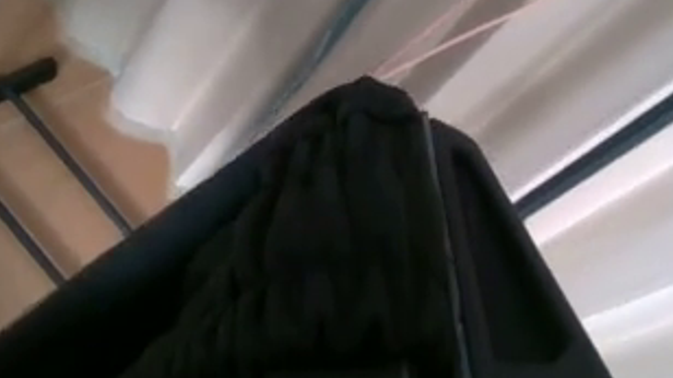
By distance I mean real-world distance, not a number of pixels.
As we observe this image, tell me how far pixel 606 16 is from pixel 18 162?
3.525ft

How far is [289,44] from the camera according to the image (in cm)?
110.6

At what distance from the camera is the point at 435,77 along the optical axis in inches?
38.85

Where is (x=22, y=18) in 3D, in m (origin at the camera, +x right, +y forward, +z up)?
(-0.668, 1.519, 0.365)

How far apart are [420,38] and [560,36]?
0.666 ft

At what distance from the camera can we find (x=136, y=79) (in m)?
1.399

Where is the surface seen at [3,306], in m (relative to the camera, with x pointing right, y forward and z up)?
(-0.572, 1.235, -0.201)

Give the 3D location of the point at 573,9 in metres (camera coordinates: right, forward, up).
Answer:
(0.282, 0.839, 0.214)

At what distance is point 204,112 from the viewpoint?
1387 mm

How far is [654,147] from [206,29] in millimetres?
770

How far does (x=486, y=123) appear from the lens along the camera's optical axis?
40.65 inches

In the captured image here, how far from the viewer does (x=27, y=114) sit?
140.1 cm

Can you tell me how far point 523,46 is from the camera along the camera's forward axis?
89.9 cm

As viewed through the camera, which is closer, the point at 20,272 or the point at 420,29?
the point at 420,29

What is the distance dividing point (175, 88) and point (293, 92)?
0.367m

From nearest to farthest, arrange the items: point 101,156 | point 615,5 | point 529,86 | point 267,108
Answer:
point 615,5 < point 529,86 < point 267,108 < point 101,156

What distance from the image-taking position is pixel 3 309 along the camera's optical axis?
1.231m

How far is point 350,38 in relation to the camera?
1.020 meters

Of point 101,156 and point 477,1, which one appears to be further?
point 101,156

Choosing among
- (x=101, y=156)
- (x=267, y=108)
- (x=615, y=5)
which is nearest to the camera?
(x=615, y=5)

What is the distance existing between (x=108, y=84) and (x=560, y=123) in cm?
101.4

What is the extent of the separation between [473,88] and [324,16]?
0.244 m
